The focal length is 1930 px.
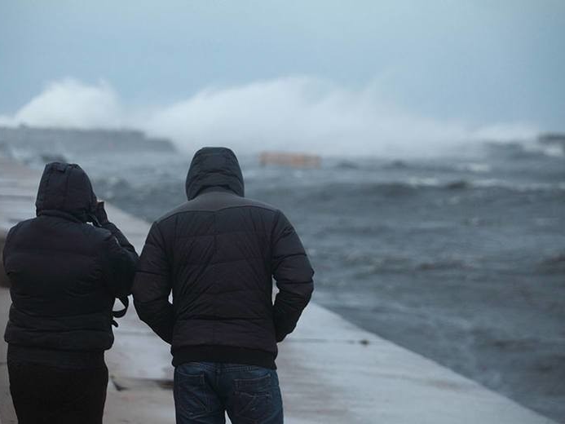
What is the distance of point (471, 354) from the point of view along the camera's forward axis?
76.2 ft

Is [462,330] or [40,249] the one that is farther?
[462,330]

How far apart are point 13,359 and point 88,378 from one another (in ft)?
1.00

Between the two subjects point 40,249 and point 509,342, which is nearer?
point 40,249

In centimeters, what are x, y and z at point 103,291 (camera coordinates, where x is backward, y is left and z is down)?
(-758, 71, 31)

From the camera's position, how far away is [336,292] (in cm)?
3026

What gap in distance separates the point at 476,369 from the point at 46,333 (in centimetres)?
1489

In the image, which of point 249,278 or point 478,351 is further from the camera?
point 478,351

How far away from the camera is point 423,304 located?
29.6m

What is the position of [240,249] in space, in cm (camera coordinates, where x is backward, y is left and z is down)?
(-728, 16, 14)

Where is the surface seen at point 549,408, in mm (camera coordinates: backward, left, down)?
(-19416, -2693, 1983)

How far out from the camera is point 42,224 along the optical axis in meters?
7.51

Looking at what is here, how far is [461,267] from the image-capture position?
1508 inches

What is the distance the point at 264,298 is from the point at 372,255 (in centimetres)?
3363

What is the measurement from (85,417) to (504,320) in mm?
20505

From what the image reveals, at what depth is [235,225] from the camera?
7321 millimetres

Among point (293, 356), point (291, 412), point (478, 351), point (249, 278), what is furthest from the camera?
point (478, 351)

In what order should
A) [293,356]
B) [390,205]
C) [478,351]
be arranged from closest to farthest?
[293,356]
[478,351]
[390,205]

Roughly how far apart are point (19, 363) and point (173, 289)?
667 mm

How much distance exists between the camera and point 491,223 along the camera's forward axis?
6064cm

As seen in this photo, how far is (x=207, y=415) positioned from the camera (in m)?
7.33

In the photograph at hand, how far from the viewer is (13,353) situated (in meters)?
7.55

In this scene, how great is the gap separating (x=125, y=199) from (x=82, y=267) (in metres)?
60.4
